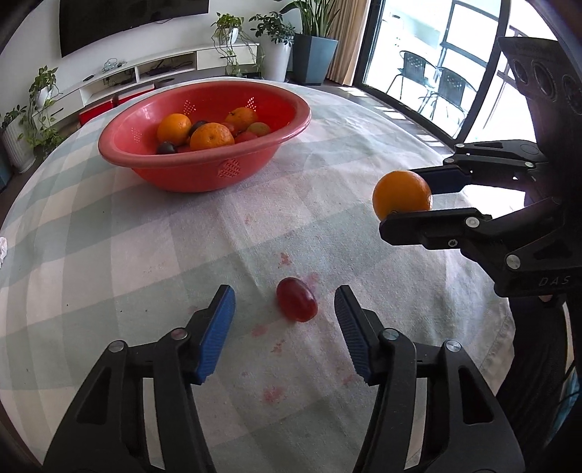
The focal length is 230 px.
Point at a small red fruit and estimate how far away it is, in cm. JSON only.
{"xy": [296, 299], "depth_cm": 11.9}
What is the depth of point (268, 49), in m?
1.463
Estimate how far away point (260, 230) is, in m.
0.164
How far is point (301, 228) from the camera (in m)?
0.168
